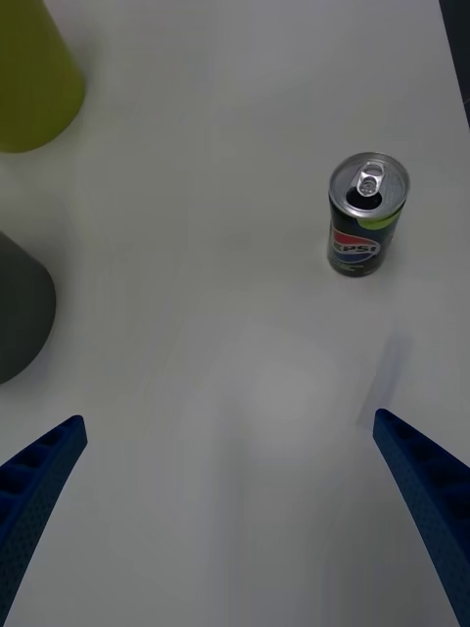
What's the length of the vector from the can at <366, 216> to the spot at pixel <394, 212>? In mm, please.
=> About 17 mm.
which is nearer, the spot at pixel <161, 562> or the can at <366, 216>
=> The can at <366, 216>.
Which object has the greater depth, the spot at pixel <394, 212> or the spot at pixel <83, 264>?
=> The spot at pixel <83, 264>.
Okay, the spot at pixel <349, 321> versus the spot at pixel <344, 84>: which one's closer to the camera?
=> The spot at pixel <349, 321>.
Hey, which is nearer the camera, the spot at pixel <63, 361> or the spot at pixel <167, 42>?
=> The spot at pixel <63, 361>.
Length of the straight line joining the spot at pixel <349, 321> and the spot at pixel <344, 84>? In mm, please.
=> About 265 mm.
